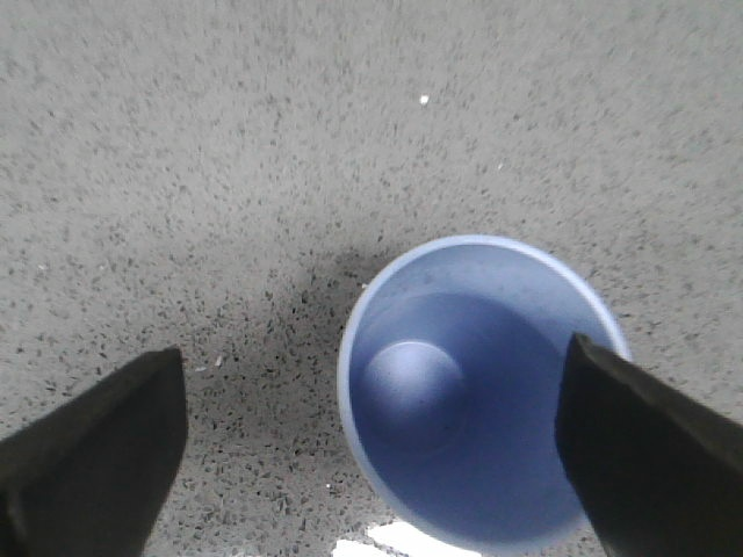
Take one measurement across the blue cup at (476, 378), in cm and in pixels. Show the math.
Physical size ≈ 7.7 cm
Edges: (432, 535), (516, 241)
Apparent size = √((516 - 432)² + (535 - 241)²) = 306 px
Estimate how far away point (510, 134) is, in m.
0.29
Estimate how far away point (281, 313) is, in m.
0.25
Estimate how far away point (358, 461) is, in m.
0.14
